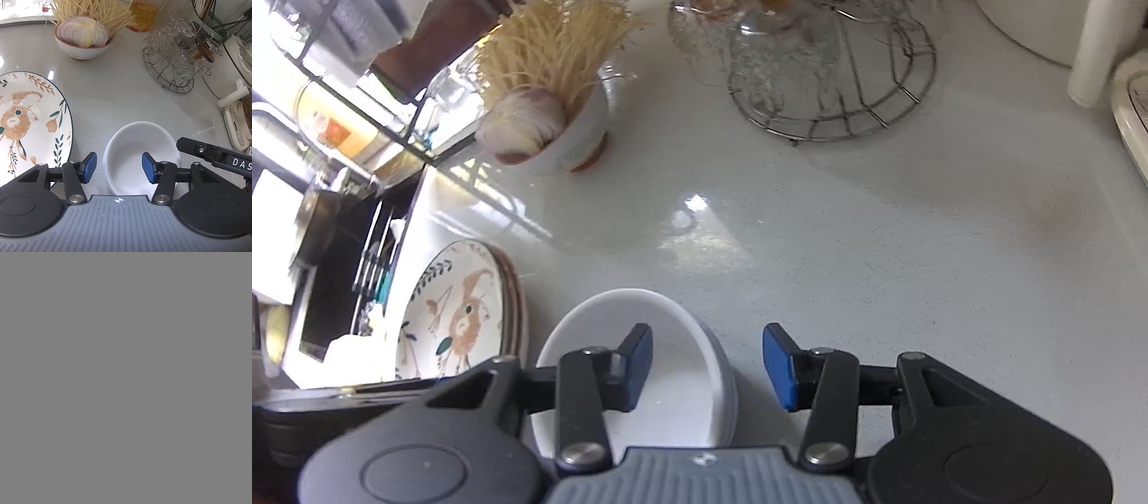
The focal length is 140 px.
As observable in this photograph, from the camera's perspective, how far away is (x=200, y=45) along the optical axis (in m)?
0.223

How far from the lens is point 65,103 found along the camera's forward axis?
0.181 m

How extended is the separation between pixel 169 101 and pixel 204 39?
0.191 metres

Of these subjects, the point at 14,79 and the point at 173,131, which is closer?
the point at 14,79

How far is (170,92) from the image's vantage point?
0.343 meters

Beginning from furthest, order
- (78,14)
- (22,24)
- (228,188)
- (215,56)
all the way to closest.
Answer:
(215,56)
(22,24)
(78,14)
(228,188)

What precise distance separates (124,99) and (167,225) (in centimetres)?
25.7

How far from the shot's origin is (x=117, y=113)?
268mm

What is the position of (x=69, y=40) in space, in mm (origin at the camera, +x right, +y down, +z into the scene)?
(-94, -143, 201)

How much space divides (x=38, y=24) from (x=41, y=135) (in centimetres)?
31.3

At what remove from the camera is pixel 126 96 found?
288mm

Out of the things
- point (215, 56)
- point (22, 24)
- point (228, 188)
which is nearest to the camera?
point (228, 188)

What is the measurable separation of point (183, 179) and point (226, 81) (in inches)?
16.49

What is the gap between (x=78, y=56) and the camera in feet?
0.755

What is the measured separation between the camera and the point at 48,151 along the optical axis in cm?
17.9

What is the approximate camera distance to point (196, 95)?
38.3cm

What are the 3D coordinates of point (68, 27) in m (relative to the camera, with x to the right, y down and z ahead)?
(-0.089, -0.155, 0.178)

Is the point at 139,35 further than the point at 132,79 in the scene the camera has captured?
Yes

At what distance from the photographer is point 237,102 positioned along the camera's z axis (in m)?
0.437

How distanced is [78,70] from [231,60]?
418 mm

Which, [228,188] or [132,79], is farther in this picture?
[132,79]

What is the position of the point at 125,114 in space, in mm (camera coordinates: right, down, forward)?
(-2, -21, 273)

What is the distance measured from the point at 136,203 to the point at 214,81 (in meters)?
0.475
